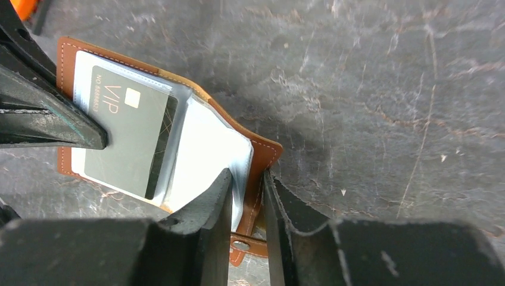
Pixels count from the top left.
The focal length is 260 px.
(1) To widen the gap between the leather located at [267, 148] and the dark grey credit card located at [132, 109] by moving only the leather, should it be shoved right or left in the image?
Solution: right
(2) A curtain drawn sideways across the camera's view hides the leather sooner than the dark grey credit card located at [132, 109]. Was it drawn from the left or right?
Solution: right
